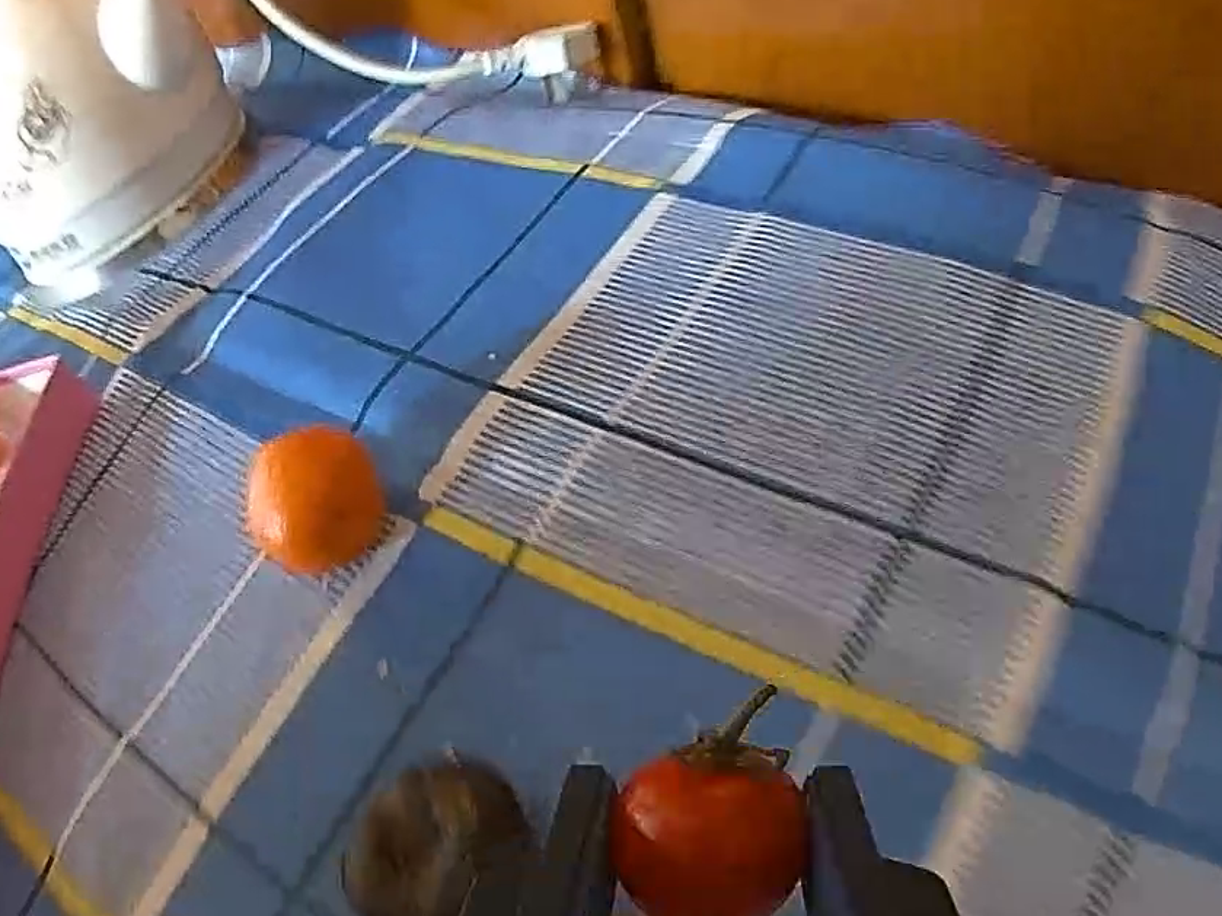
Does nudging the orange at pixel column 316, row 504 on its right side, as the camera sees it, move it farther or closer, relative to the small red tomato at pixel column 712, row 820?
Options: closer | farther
farther
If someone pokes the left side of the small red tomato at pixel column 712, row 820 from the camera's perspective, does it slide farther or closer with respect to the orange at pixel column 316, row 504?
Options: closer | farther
farther
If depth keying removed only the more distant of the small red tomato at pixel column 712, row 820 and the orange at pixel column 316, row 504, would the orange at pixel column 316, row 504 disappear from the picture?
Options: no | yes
yes
